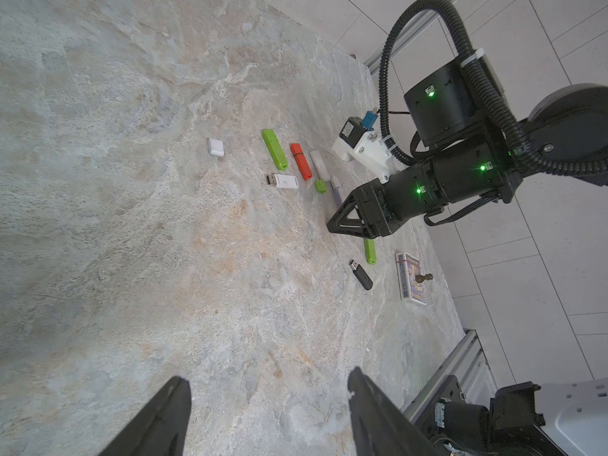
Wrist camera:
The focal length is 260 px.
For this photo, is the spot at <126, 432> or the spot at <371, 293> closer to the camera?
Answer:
Should be the spot at <126, 432>.
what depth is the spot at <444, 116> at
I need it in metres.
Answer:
Close to 0.282 m.
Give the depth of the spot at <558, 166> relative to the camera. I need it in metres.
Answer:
Estimated at 0.252 m.
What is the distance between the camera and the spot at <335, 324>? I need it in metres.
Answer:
It's 0.347 m away.
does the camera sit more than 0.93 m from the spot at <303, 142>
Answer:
nope
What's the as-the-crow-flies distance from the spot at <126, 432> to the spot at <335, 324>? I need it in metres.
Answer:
0.310 m
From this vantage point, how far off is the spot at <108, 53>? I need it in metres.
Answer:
It's 0.234 m away.
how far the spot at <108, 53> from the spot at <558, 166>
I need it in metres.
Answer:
0.423 m
